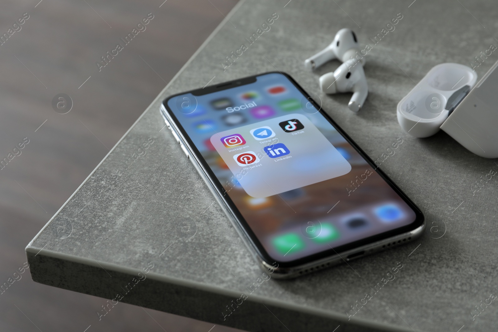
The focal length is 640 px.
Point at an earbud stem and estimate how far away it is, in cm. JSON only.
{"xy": [319, 58], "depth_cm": 39.7}
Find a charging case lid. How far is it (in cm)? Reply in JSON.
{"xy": [434, 98], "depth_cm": 34.8}
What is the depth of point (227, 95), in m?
0.36
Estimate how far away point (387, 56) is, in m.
0.41
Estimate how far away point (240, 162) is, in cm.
31.7
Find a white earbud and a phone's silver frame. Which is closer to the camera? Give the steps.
White earbud: at (337, 50), depth ~ 39.8 cm
Phone's silver frame: at (252, 247), depth ~ 28.6 cm
Depths: 28.6 < 39.8
Answer: phone's silver frame
